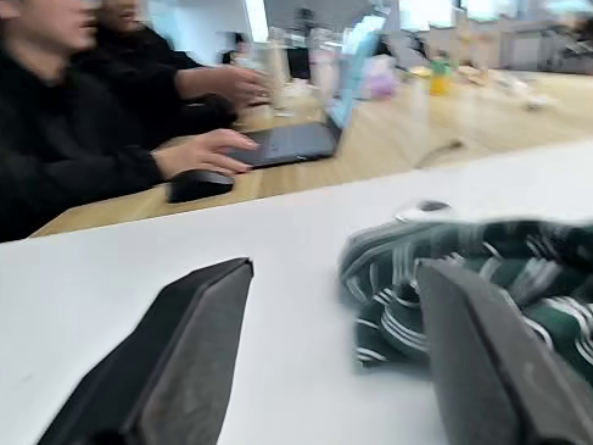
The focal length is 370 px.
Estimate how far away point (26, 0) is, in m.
0.631
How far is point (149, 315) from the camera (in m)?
0.068
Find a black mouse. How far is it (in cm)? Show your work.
Position in the image: (195, 184)
Endpoints: (167, 190), (229, 177)
Size in pixels = √((229 − 167)² + (190 − 177)²) = 63 px
Real size ≈ 8.4 cm
Distance from the camera = focal length × real size / size in pixels = 370 × 8.4 / 63 = 49.3 cm
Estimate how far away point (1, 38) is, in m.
0.650
